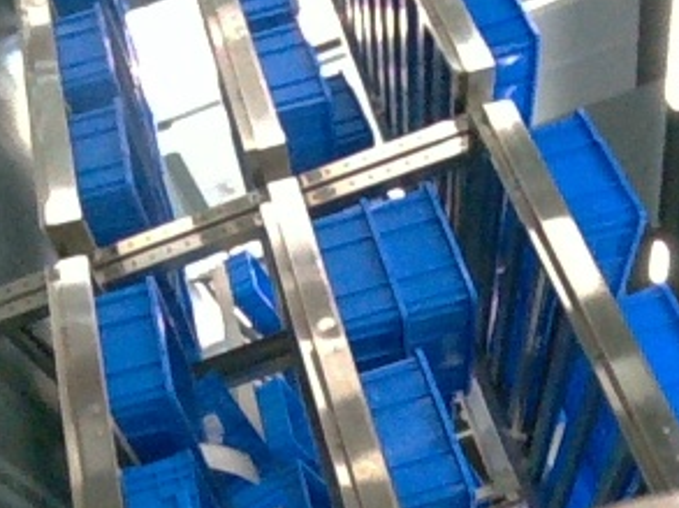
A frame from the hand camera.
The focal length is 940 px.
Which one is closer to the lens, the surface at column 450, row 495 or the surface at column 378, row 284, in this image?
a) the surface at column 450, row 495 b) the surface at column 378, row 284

a

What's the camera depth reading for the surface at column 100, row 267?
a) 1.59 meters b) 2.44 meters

b

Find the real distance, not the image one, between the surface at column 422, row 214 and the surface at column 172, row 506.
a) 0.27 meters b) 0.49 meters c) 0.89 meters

c

